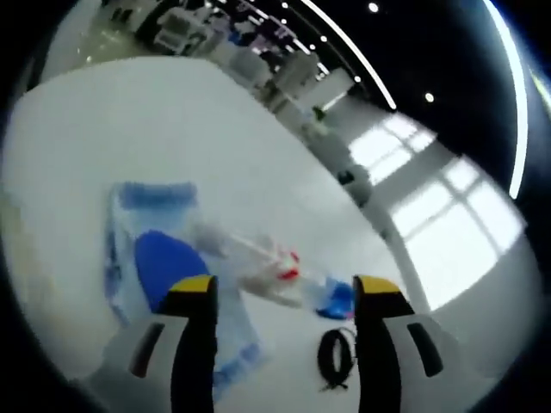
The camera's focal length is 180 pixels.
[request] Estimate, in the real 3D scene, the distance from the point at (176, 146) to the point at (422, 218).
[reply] ~282.0 centimetres
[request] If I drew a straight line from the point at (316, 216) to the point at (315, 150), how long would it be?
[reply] ~186.4 centimetres
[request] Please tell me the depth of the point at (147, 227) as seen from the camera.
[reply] ~13.5 centimetres
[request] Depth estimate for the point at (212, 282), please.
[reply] ~9.5 centimetres
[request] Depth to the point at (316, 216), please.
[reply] ~51.2 centimetres
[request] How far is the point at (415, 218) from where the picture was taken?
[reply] ~213.6 centimetres
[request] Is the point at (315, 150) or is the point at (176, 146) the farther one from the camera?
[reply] the point at (315, 150)
